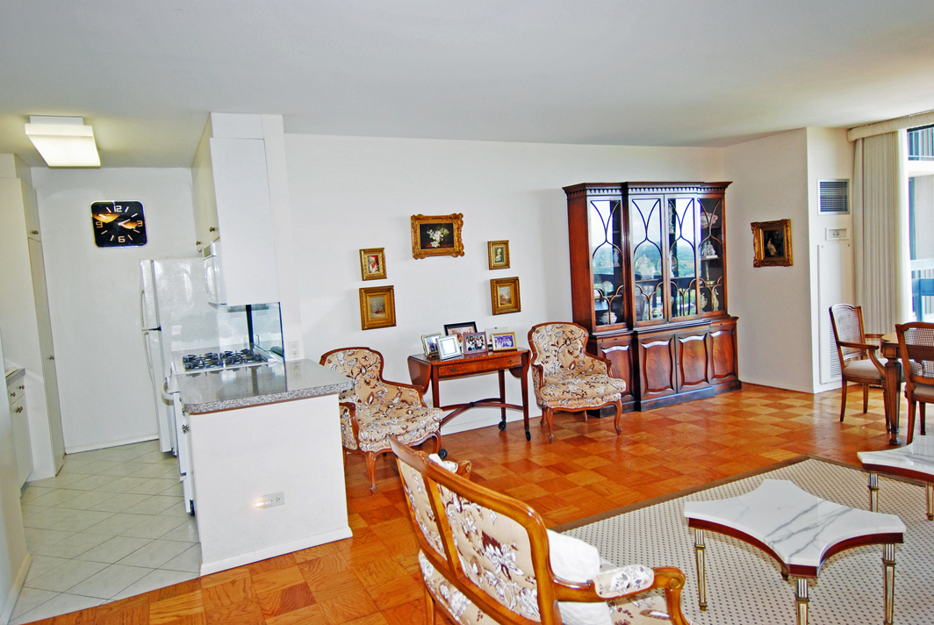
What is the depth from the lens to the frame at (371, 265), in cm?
475.0
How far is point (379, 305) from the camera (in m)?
4.75
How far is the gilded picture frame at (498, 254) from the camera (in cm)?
526.5
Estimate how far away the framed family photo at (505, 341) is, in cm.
480.7
